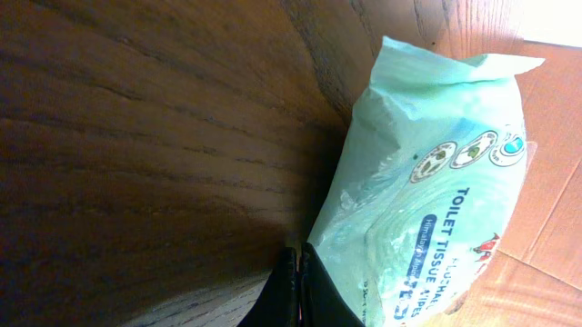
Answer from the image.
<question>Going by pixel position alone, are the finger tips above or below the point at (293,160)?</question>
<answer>In the photo, the finger tips are below the point at (293,160).</answer>
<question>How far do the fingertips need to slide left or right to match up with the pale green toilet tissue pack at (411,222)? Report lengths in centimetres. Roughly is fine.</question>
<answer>Looks like 4 cm right.</answer>
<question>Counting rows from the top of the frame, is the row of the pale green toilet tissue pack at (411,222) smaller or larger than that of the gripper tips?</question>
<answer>The row number is smaller for the pale green toilet tissue pack at (411,222).</answer>
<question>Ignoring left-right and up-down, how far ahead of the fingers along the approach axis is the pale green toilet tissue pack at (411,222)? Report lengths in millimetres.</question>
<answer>About 8 mm.</answer>
